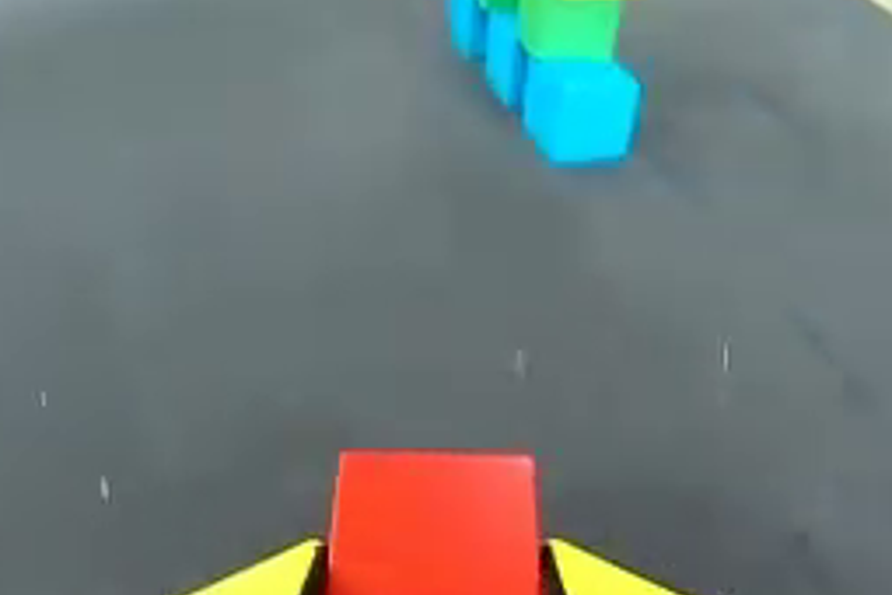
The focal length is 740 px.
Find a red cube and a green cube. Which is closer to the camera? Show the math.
Red cube: pixel (432, 533), depth ≈ 10.0 cm
Green cube: pixel (571, 29), depth ≈ 24.1 cm
Compare the depths: 10.0 < 24.1
Closer to the camera: red cube
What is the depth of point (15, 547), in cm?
13.9
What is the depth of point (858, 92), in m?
0.330
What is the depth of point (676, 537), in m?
0.154
